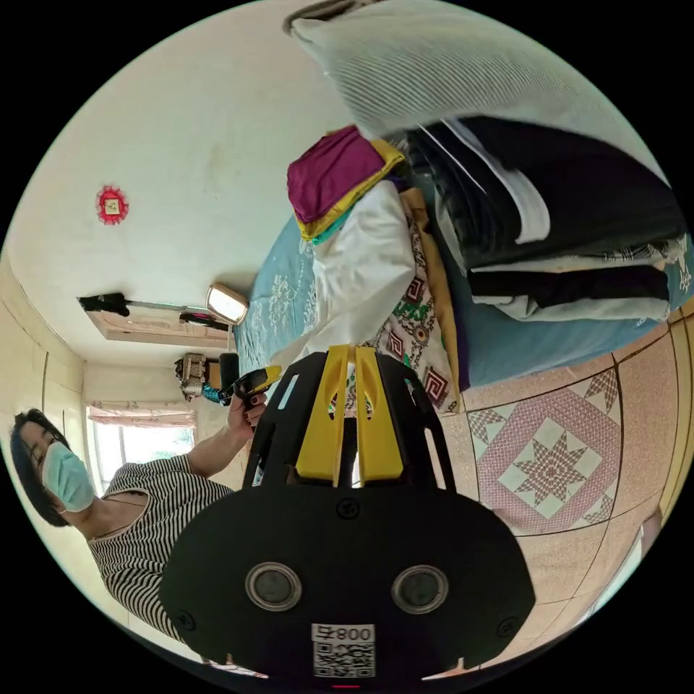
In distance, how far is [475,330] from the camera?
312 mm

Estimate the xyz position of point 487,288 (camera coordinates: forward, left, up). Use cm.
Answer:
(22.2, -18.2, 8.4)

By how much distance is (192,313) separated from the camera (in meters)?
1.609

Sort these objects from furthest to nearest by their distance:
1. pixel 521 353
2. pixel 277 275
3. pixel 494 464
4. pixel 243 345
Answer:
pixel 243 345 > pixel 277 275 > pixel 494 464 > pixel 521 353

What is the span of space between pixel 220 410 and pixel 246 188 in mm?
3686

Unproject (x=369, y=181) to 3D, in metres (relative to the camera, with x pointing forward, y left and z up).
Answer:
(0.371, -0.047, 0.394)

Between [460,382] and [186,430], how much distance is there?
4.169 meters

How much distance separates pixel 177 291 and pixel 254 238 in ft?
3.019

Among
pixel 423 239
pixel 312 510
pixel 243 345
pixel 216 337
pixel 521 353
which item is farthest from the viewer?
pixel 216 337

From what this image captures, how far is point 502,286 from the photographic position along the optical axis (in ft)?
0.681

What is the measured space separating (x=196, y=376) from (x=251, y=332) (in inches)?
73.25

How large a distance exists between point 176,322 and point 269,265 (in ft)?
5.116

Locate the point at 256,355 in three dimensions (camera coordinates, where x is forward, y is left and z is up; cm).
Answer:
(129.8, 63.1, -2.2)

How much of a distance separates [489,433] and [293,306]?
3.467ft

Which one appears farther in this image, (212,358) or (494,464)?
(212,358)

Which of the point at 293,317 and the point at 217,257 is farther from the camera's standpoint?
the point at 217,257

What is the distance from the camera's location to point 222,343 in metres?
2.624

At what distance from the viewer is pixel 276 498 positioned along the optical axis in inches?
1.79

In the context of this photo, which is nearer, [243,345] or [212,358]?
[243,345]

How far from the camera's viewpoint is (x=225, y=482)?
278.7 cm

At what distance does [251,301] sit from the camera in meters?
1.497

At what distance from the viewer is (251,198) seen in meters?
0.810

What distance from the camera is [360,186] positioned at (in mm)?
392
